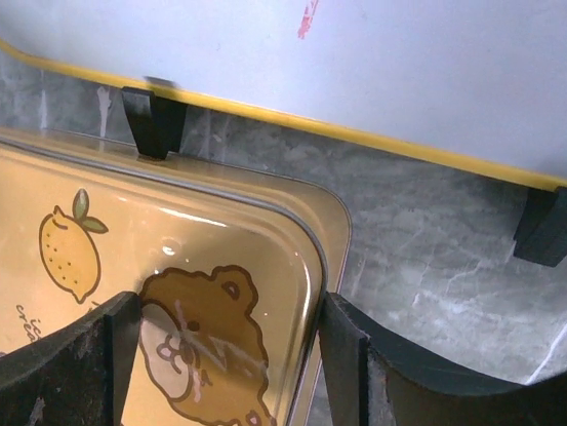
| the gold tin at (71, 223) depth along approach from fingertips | 23 mm |
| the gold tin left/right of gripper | Left |
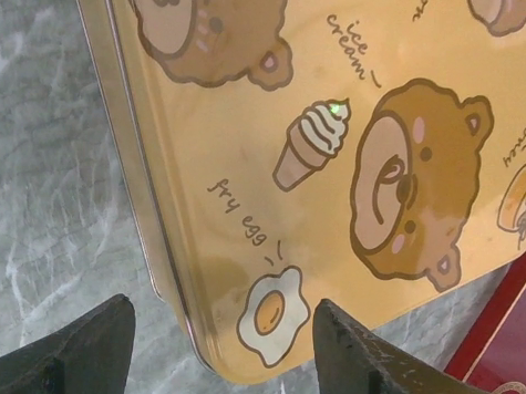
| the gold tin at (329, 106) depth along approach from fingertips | 61 mm |
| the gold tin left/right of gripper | Right |
